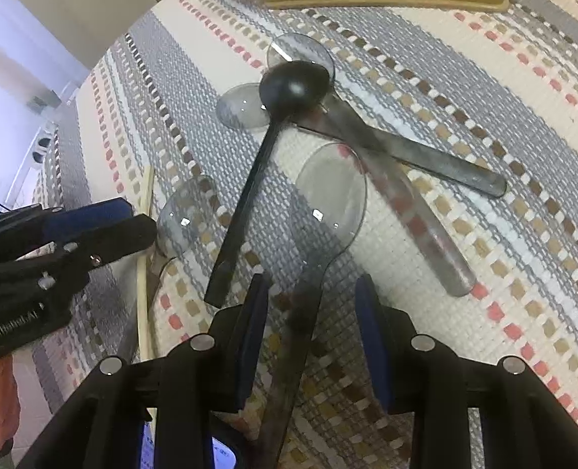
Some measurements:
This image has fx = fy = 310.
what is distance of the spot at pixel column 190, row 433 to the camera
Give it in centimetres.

About 5.2 centimetres.

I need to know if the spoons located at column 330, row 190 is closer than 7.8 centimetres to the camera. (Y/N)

N

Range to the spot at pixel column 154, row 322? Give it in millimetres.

It's about 158 millimetres away.

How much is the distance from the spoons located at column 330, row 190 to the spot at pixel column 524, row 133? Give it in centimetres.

Somewhere around 10.5 centimetres.

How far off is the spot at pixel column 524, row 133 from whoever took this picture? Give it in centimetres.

The depth is 11.6 centimetres.

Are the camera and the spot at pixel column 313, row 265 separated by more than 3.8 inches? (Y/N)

Y

